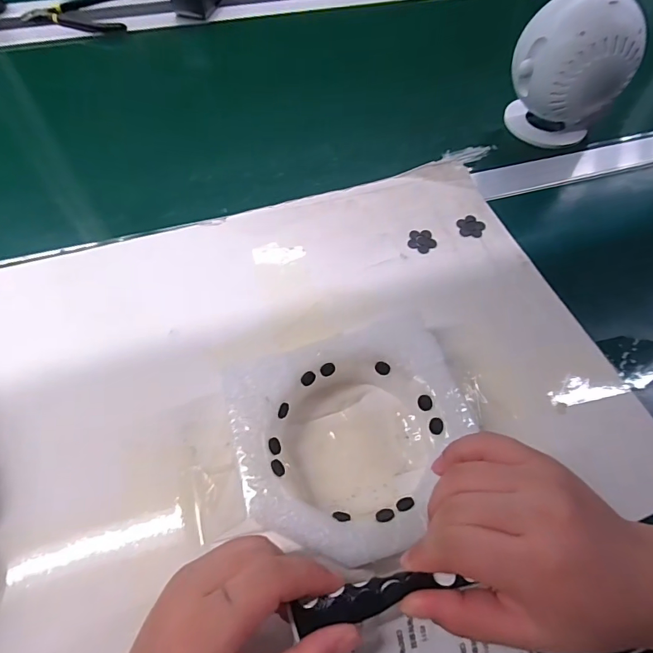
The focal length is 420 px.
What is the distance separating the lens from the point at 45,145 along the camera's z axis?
2.519ft

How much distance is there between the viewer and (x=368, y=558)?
0.734ft

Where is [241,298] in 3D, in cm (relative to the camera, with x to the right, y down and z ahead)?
(-7.1, -2.4, 35.9)

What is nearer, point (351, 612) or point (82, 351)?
point (351, 612)

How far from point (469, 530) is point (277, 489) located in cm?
10.9

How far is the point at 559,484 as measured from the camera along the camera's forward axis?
186 millimetres

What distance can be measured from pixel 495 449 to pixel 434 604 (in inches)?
2.98

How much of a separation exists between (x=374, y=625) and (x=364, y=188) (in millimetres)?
359

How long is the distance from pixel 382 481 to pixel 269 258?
21.1 centimetres

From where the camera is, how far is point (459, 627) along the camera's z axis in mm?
184

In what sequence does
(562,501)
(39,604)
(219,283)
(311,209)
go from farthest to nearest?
(311,209) > (219,283) > (39,604) > (562,501)

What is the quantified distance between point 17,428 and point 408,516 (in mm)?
263

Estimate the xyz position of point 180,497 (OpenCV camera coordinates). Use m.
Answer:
(-0.092, 0.108, 0.272)

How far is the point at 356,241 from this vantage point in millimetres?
394

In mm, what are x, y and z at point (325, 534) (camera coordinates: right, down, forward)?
(0, 112, 229)

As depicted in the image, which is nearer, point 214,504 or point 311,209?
point 214,504

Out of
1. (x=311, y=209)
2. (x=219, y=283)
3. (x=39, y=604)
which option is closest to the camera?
(x=39, y=604)

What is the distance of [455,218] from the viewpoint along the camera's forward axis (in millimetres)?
403

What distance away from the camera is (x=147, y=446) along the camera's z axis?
29.0cm

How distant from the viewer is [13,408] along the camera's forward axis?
11.73 inches

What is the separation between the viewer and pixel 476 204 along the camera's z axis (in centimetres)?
41.1

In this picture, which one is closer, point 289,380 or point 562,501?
point 562,501

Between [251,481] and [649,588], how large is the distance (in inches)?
7.57
